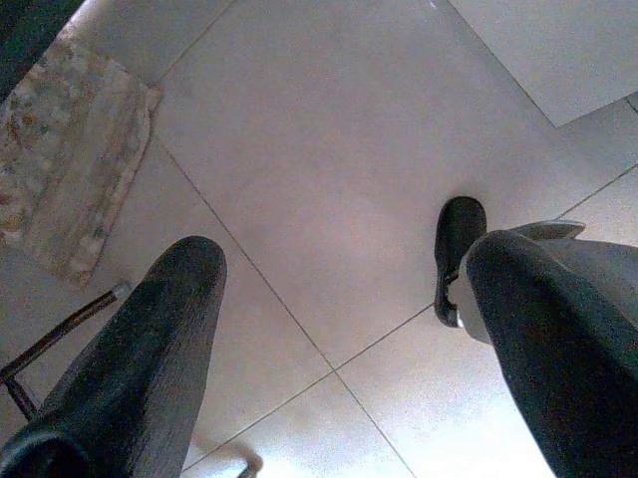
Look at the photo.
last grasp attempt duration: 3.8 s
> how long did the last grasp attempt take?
3.8 s
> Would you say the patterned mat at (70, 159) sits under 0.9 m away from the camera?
yes
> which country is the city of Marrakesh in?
Marrakesh is in Morocco.
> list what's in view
I can see two dark gripper fingers, a tiled floor, a patterned mat, a black shoe-like item, a dark metal-looking bar and a pale flat-sided object in the top right corner.
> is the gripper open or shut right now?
It's open, with a wide gap between the fingers.
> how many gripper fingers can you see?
Two dark gripper fingers are in view, one on each side.
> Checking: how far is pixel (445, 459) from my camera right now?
0.619 m
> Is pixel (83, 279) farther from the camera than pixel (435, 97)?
yes
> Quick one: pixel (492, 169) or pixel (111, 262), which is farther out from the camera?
pixel (111, 262)
